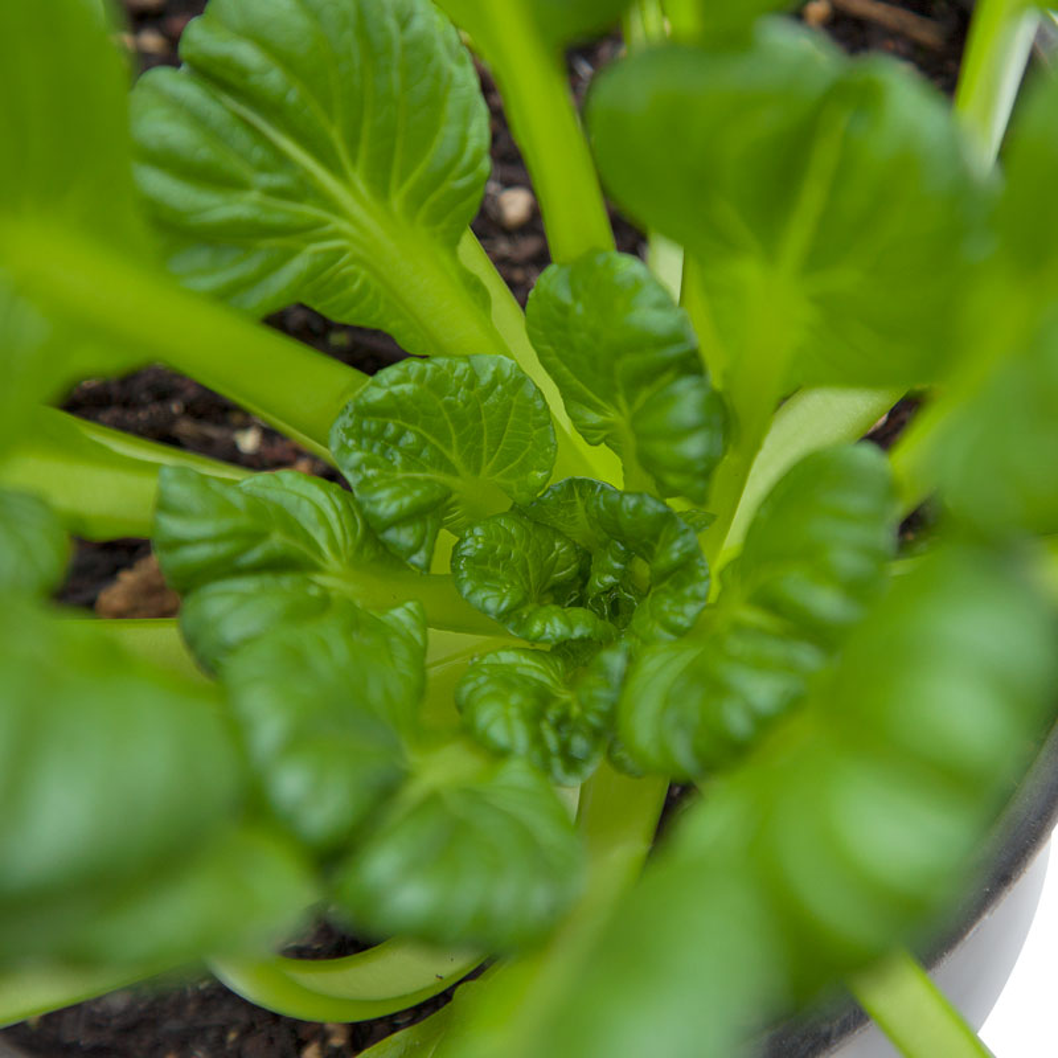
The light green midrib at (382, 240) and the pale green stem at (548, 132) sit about four centimetres from each other.
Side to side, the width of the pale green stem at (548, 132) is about one centimetre.
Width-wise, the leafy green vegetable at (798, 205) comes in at six centimetres.
